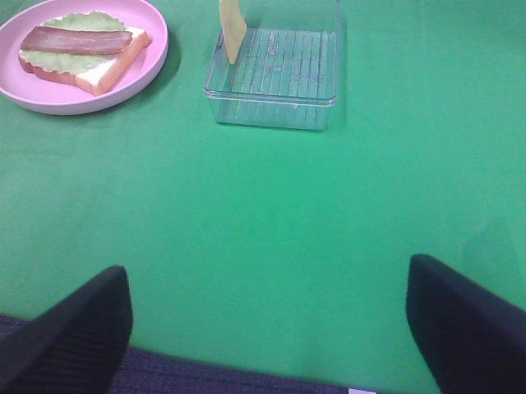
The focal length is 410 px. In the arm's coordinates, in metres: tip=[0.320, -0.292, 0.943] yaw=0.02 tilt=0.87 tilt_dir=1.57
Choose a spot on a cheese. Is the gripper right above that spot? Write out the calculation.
Cheese: at (232, 28)
Where the gripper would land: (246, 362)
Error right in the picture ≈ -0.024 m
Error up in the picture ≈ 0.364 m
Picture right, in the arm's axes = (cos(yaw), sin(yaw)) = (cos(0.02), sin(0.02)) = (1.000, 0.020)
Picture up, in the arm's axes = (-sin(yaw), cos(yaw)) = (-0.020, 1.000)
Move = error right × picture right + error up × picture up = -0.024 × (1.000, 0.020) + 0.364 × (-0.020, 1.000) = (-0.031, 0.364) m
Target = tip + move = (0.320, -0.292) + (-0.031, 0.364) = (0.289, 0.072) m
Distance to move = √((-0.031)² + 0.364²) = 0.365 m
Lined up (within 0.02 m)? 0.365 ≥ 0.02, so no
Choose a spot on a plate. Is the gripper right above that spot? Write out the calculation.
Plate: at (157, 49)
Where the gripper would land: (246, 362)
Error right in the picture ≈ -0.113 m
Error up in the picture ≈ 0.348 m
Picture right, in the arm's axes = (cos(yaw), sin(yaw)) = (cos(0.02), sin(0.02)) = (1.000, 0.020)
Picture up, in the arm's axes = (-sin(yaw), cos(yaw)) = (-0.020, 1.000)
Move = error right × picture right + error up × picture up = -0.113 × (1.000, 0.020) + 0.348 × (-0.020, 1.000) = (-0.120, 0.346) m
Target = tip + move = (0.320, -0.292) + (-0.120, 0.346) = (0.200, 0.054) m
Distance to move = √((-0.120)² + 0.346²) = 0.366 m
Lined up (within 0.02 m)? 0.366 ≥ 0.02, so no
